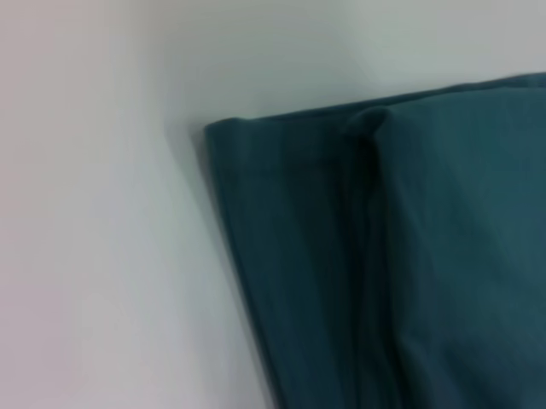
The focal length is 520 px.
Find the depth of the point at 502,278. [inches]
9.2in
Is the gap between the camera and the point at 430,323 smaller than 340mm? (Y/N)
Y
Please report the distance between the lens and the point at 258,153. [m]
0.208m
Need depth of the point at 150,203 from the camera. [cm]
18.6cm
